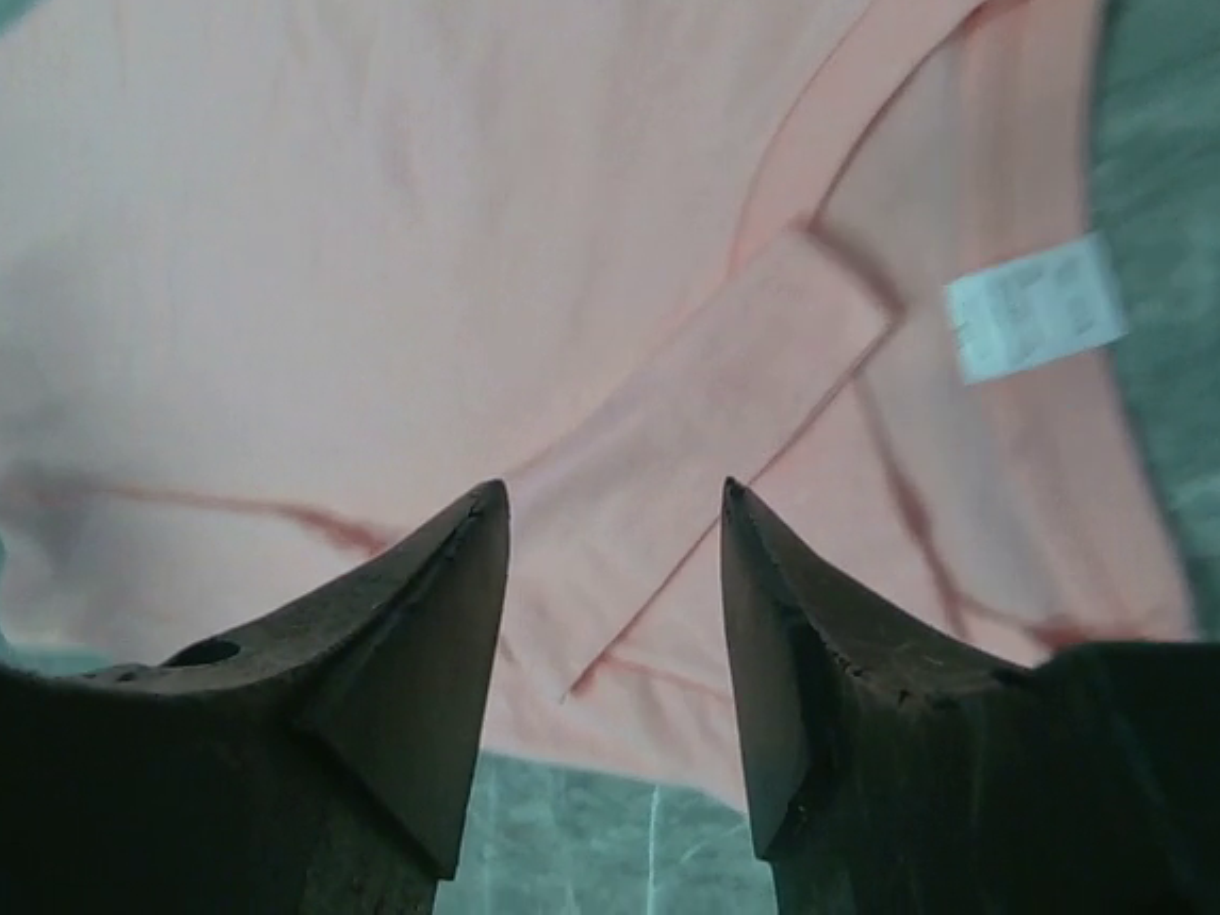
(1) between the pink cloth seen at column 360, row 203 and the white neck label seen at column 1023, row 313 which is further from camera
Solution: pink cloth
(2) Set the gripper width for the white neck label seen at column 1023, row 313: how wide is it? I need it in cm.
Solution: 2.5
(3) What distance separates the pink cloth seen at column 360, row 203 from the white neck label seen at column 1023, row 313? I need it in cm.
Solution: 23.1
